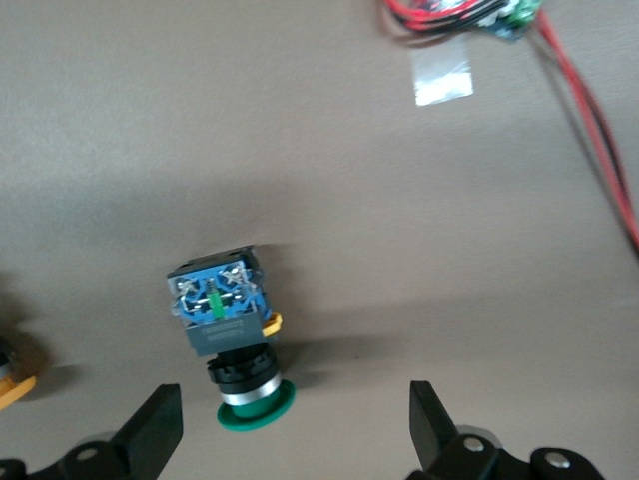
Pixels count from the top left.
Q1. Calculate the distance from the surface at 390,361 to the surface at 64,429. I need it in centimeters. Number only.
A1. 18.1

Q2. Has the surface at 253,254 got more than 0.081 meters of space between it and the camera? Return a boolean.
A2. true

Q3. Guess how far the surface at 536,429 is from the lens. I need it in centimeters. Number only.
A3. 21.3

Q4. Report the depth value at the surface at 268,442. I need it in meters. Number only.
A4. 0.213

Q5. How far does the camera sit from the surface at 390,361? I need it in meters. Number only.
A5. 0.202

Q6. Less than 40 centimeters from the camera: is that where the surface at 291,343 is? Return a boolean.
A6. true

